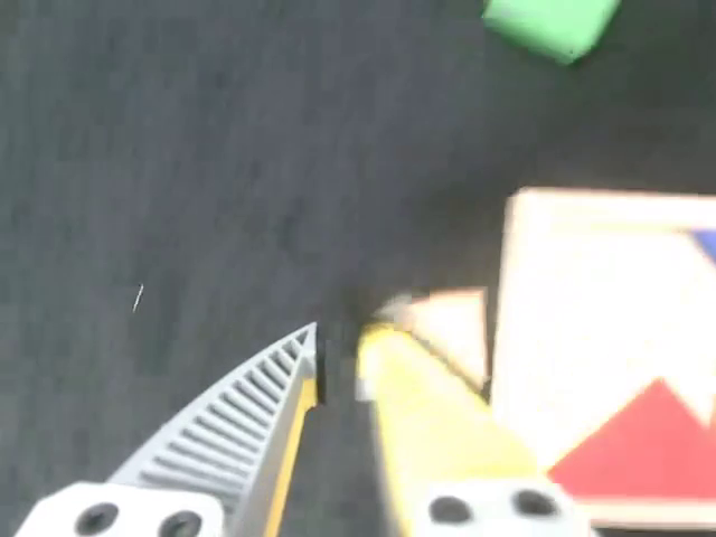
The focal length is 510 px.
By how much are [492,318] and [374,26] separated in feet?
0.36

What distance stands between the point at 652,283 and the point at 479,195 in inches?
2.73

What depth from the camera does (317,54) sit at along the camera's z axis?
0.579 ft

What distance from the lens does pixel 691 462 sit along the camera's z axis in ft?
0.61

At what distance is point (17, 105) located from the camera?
18.1cm

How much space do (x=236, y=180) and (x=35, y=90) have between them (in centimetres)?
7.7

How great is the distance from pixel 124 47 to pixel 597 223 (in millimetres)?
176

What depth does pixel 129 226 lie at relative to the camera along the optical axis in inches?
7.31

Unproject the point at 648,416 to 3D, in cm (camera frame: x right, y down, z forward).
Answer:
(10.9, 5.6, 18.4)

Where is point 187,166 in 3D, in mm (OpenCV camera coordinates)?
(-57, -34, 183)

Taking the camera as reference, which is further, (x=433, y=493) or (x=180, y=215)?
(x=180, y=215)

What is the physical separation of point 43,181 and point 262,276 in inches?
3.38

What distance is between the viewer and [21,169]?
184 mm

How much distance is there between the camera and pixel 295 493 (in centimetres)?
19.8

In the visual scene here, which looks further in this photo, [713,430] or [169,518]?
[713,430]

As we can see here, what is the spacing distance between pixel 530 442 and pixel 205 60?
17.9 centimetres

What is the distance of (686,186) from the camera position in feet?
0.59

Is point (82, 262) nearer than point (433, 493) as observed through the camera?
No

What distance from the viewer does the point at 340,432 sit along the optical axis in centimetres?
19.3

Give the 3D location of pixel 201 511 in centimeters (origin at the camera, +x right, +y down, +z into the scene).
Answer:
(-1.9, 3.4, 6.9)

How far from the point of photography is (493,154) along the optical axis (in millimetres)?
179
